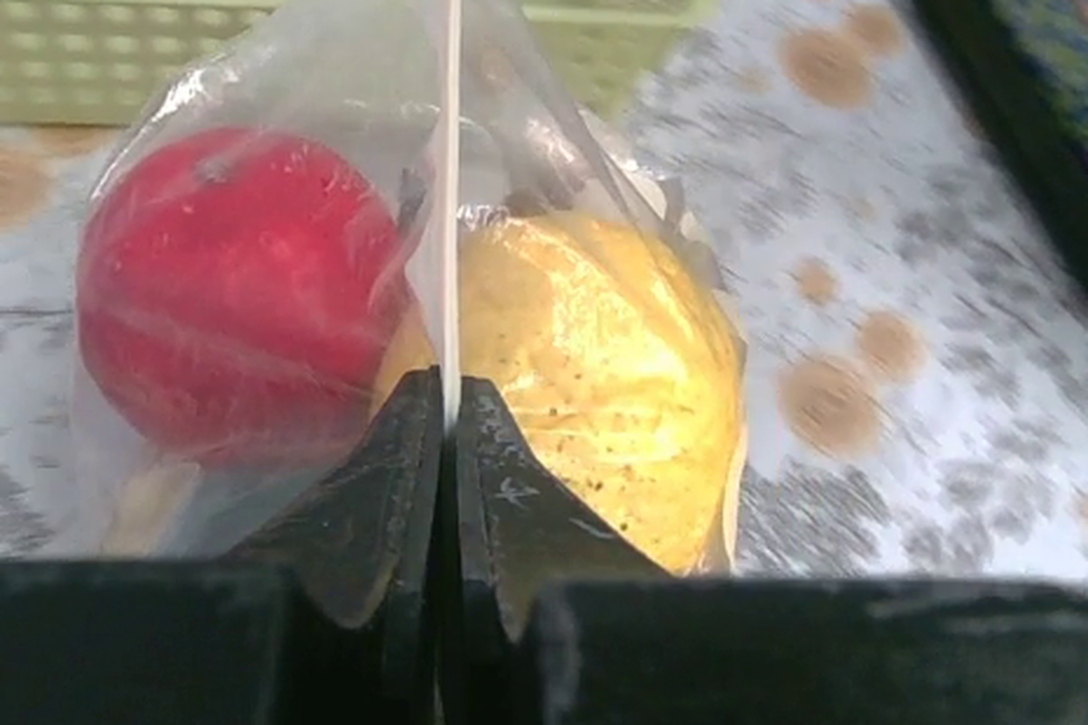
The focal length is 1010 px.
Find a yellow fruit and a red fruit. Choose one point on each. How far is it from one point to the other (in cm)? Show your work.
Yellow fruit: pixel (600, 340), depth ≈ 17.2 cm
Red fruit: pixel (242, 293), depth ≈ 18.3 cm
Difference across the image ≈ 6.4 cm
Depth difference = 18.3 - 17.2 = 1.1 cm
Straight-line distance = √(difference across the image² + depth difference²) = √(6.4² + 1.1²) = 6.5 cm
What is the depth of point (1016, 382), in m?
0.41
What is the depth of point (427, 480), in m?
0.10
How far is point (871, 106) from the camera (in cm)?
46.8
